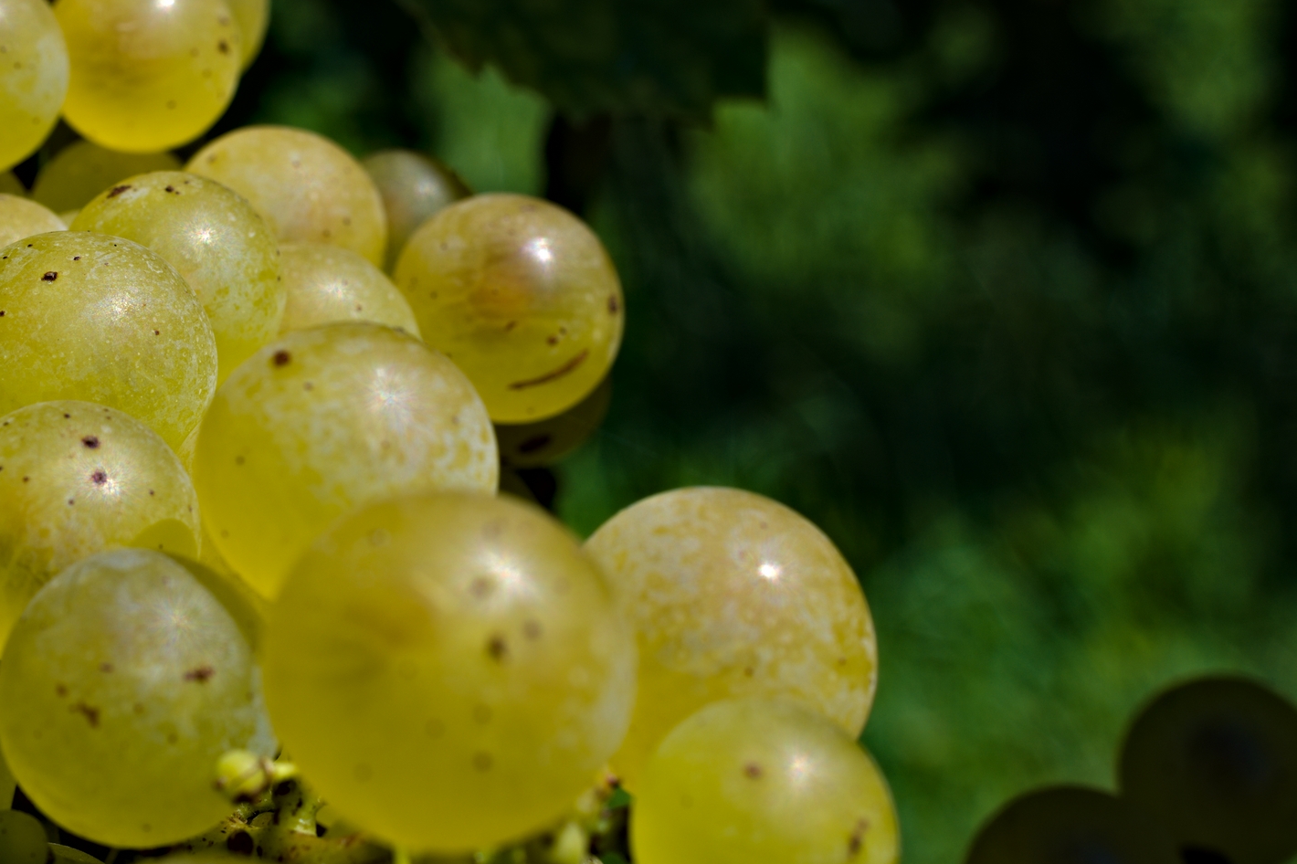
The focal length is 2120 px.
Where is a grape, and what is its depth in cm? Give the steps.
Location: (450, 669)
Edge pixels: (281, 595), (615, 744)
Size in pixels = √((615 − 281)² + (744 − 595)²) = 366 px
Real size ≈ 1.5 cm
Distance from the camera = focal length × real size ÷ size in pixels = 2120 × 1.5 ÷ 366 = 8.7 cm
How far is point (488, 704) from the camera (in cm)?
8.6
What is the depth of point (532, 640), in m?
0.087
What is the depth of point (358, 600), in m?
0.087
